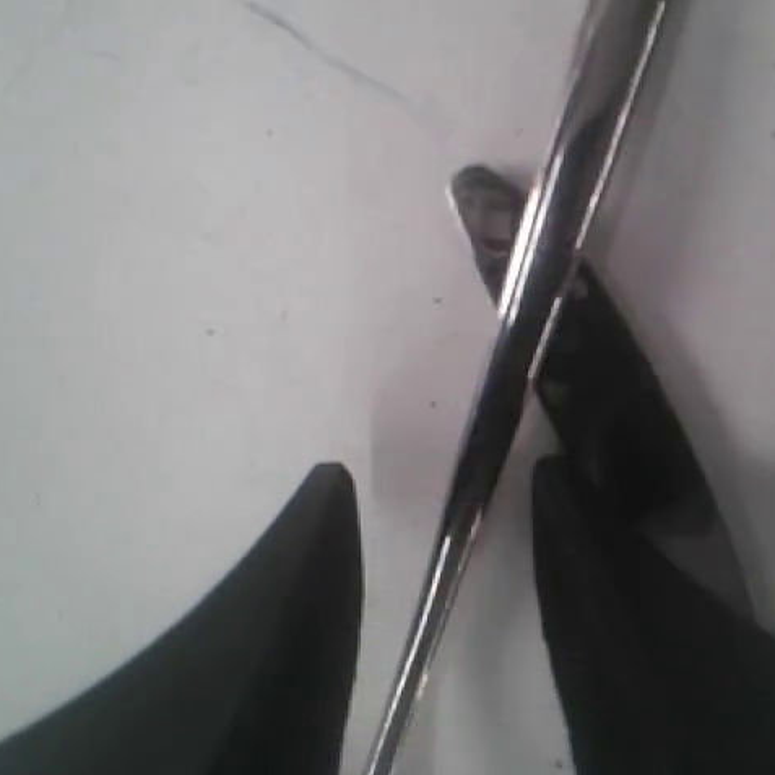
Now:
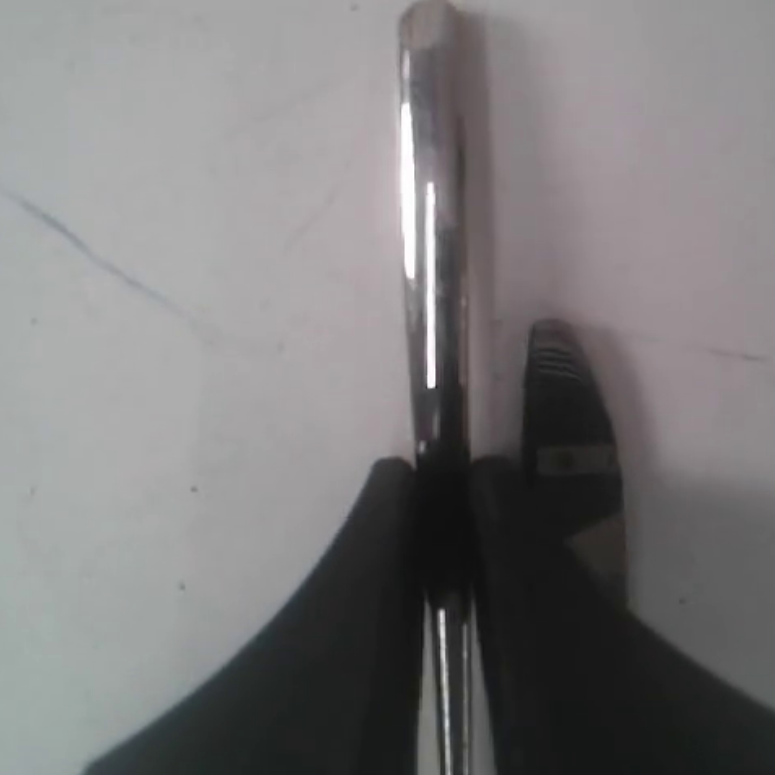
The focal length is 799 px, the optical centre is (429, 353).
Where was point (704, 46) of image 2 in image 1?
out of view
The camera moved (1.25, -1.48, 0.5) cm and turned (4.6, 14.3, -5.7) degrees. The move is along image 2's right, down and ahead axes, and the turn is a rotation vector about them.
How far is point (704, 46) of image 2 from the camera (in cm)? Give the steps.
Match in image 1: out of view, so can't triangulate
Depth by eye ≈ 11.9 cm
